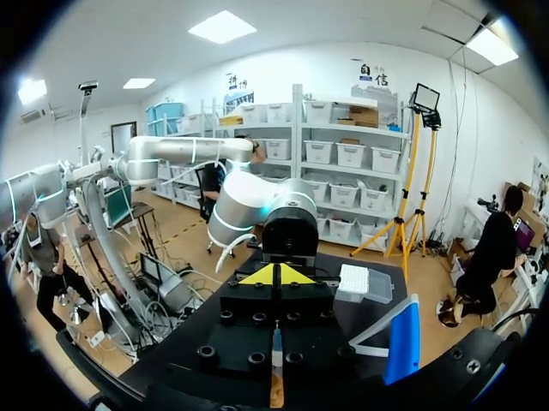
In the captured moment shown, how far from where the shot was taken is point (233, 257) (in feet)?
6.192

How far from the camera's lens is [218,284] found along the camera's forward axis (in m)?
1.480

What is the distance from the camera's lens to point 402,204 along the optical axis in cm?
142.7

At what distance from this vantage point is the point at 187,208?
302.7 cm

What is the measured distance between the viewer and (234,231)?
36.9 centimetres

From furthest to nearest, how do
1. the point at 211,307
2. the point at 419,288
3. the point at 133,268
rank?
1. the point at 133,268
2. the point at 419,288
3. the point at 211,307

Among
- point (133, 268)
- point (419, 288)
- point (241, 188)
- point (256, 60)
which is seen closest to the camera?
point (241, 188)

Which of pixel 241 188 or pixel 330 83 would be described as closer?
pixel 241 188

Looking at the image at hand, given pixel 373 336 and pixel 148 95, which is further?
pixel 148 95

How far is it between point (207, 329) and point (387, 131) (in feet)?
6.156

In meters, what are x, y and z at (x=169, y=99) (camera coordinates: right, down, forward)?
(-2.514, -2.321, 3.156)

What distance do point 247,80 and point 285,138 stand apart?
1.160 m

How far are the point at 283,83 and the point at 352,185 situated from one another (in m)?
1.647

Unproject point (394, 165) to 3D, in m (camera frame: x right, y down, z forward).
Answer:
(1.114, -0.330, 1.461)

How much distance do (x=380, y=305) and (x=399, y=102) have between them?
218.2 cm

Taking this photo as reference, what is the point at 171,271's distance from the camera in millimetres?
1145

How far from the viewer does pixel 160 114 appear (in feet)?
8.712

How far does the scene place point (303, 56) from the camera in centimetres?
185.6

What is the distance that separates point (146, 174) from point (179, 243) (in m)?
1.868

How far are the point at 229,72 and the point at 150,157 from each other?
273.3 centimetres

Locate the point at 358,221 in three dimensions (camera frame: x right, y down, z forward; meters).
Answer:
(0.956, 0.256, 2.009)

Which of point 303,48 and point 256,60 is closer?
point 303,48

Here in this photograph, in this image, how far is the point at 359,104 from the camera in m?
1.489
